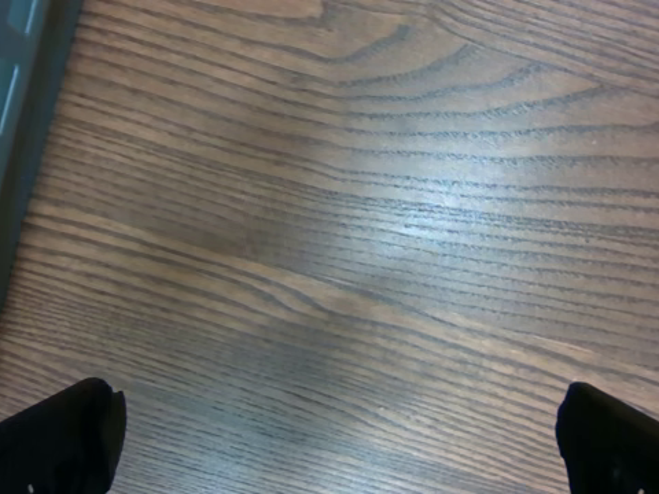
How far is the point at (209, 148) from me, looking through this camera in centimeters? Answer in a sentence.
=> The distance from the camera to the point at (209, 148) is 20.3 cm.
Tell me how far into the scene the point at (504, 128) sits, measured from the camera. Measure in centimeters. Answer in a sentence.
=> The range from the camera to the point at (504, 128) is 20.3 cm.
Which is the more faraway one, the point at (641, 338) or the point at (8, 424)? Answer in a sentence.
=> Comparing how far the point at (641, 338) and the point at (8, 424) are from the camera, the farther is the point at (641, 338).
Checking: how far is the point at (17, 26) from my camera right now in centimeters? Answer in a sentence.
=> The depth at the point at (17, 26) is 14.8 cm.
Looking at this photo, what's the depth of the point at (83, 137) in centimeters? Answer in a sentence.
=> The point at (83, 137) lies at roughly 20.3 cm from the camera.
